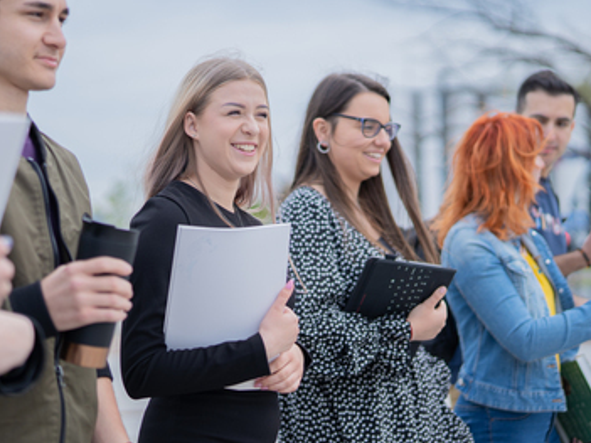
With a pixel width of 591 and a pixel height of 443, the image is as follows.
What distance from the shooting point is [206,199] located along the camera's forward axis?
96.8 inches

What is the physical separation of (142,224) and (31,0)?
65 centimetres

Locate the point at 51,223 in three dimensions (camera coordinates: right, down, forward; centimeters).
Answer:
(-50, 0, 180)

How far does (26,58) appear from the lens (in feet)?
5.90

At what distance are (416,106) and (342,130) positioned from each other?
1301 centimetres

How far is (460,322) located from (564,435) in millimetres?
549

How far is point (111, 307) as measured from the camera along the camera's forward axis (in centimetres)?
148

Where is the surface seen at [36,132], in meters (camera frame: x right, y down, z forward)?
(-0.55, -0.19, 1.85)

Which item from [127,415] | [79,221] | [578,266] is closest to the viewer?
[79,221]

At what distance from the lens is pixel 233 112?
8.26 ft

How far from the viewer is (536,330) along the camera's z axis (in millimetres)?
2981

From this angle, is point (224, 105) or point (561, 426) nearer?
point (224, 105)

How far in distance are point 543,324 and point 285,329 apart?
119 centimetres

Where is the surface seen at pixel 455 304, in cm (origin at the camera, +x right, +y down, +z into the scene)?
(60, 31, 334)

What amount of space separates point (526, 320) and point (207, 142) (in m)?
1.26

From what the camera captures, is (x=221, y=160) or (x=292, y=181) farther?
(x=292, y=181)

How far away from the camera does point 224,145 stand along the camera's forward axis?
97.7 inches

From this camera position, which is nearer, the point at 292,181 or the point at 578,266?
the point at 292,181

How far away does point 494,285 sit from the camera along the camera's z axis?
3.05 m

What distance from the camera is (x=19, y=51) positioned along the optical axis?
1791mm

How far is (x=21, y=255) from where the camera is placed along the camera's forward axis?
5.50 ft

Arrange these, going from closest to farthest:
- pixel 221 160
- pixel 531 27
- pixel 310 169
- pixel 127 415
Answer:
1. pixel 221 160
2. pixel 310 169
3. pixel 127 415
4. pixel 531 27

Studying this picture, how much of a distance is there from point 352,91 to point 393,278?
0.80m
